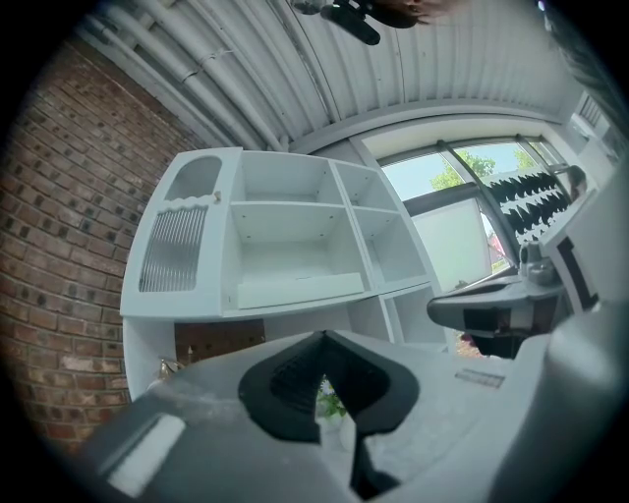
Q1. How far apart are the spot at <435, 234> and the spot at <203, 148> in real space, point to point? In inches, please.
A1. 77.1 in

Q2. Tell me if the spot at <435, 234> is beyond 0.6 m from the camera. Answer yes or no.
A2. yes

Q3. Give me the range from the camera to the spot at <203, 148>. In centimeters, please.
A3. 82.6 cm

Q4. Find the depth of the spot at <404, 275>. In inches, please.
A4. 23.3 in

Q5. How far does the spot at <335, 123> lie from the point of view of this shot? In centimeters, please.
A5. 119.8 cm

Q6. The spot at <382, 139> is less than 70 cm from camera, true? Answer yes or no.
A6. no

